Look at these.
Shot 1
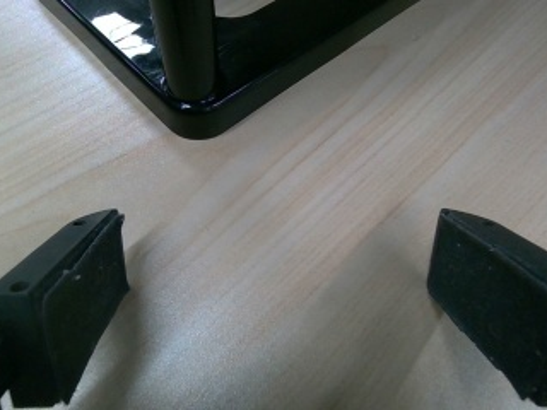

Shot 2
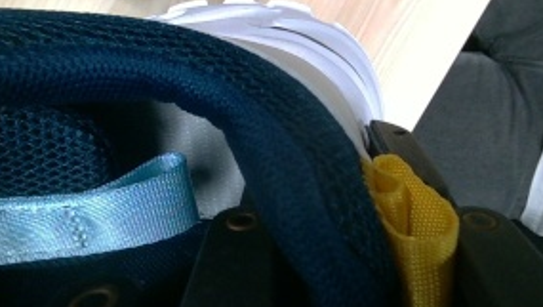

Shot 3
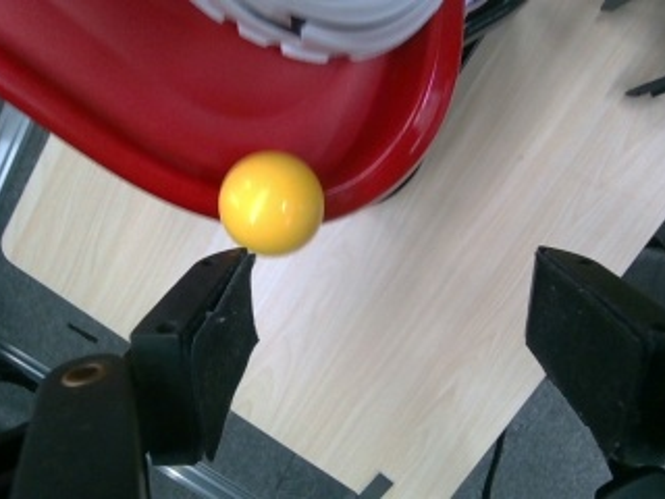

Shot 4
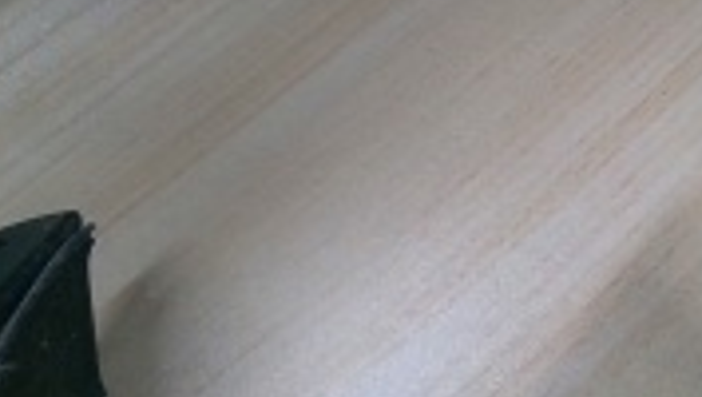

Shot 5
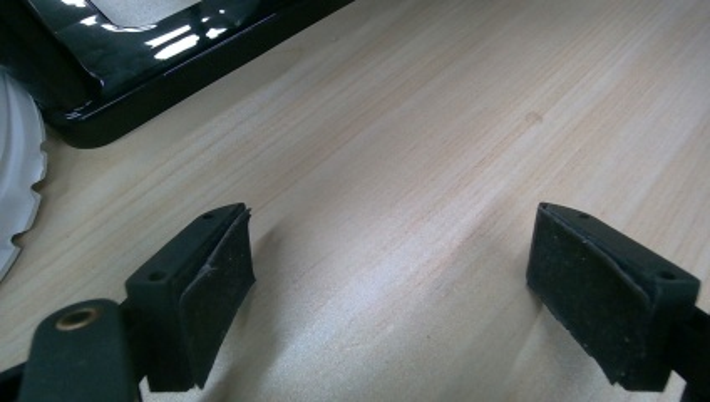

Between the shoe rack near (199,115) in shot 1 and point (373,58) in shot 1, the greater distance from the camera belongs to point (373,58) in shot 1.
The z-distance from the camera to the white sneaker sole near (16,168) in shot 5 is ten centimetres.
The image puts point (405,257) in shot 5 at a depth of eleven centimetres.
